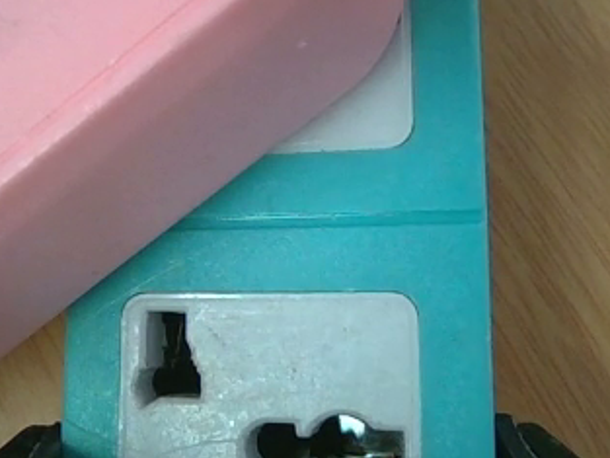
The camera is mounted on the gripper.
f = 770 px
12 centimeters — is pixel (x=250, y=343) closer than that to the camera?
Yep
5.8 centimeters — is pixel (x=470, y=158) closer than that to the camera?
Nope
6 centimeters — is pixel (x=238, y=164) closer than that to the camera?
Nope
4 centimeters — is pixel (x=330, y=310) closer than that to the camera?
Nope
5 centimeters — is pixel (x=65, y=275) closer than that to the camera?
Nope
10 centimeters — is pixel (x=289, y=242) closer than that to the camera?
Yep
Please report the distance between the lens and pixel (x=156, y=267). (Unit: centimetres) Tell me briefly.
Depth: 8.6 centimeters.
